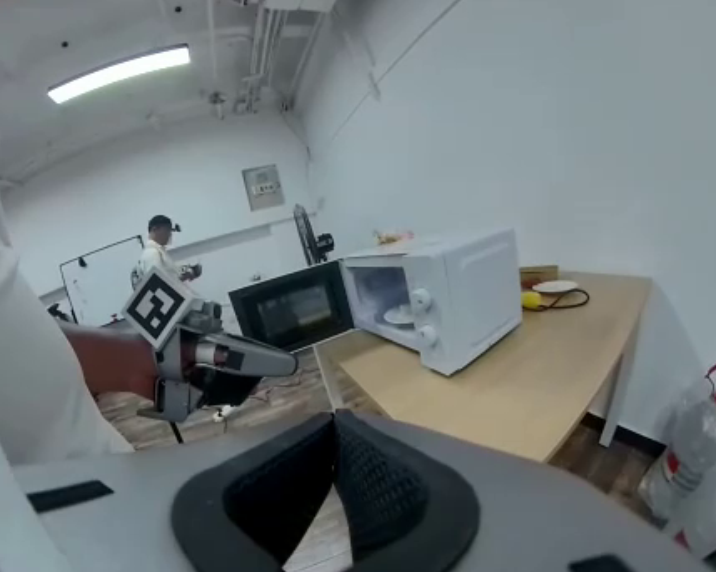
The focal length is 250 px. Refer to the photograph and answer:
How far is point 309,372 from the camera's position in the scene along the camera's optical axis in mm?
2052

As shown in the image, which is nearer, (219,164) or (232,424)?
(232,424)

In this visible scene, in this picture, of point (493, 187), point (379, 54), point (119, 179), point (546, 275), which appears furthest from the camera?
point (119, 179)

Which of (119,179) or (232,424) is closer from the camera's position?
(232,424)

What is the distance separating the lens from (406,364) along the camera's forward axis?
554mm

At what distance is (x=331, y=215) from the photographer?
2.850 m

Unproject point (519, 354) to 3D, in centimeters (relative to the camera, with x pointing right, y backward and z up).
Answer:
(33.9, -47.6, -14.1)

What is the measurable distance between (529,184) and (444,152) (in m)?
0.521

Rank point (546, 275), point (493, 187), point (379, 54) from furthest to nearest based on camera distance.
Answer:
point (379, 54), point (493, 187), point (546, 275)

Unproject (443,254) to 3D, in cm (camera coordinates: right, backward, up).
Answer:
(14.3, -41.4, 5.3)

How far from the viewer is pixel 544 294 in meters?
0.702

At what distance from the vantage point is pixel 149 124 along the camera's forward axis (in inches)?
84.14

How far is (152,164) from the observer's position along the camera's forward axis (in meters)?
2.303

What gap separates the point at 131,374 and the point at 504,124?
1.379 meters

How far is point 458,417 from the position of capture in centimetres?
36.5

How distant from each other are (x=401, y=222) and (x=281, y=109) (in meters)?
2.605

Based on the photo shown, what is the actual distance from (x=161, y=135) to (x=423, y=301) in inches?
143.51

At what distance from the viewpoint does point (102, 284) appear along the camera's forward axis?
2099mm

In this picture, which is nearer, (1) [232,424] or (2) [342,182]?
(1) [232,424]

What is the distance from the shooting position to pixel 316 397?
170.1 cm

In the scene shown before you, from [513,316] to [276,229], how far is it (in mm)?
2993

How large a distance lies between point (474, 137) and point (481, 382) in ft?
3.749

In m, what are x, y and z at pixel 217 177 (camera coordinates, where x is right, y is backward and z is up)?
(-1.702, -2.680, 1.343)
